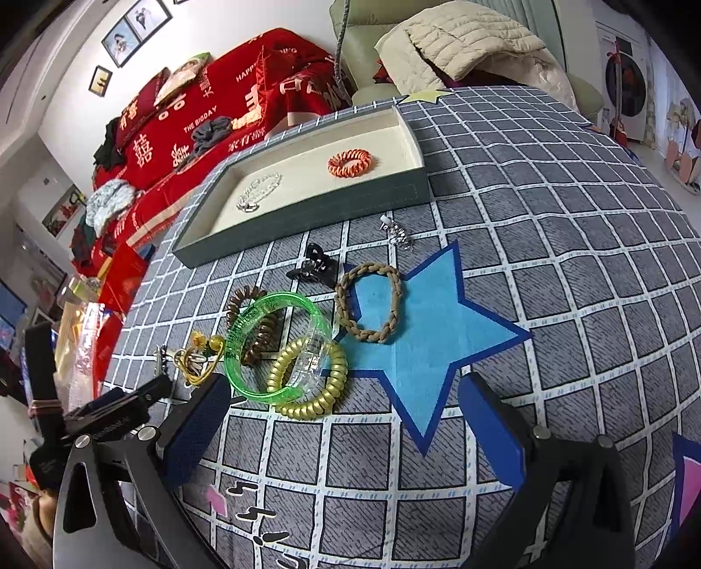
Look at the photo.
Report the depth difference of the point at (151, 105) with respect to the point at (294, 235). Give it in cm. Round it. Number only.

89

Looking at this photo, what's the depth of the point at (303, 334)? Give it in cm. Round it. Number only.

18

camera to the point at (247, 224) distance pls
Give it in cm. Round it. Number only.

24

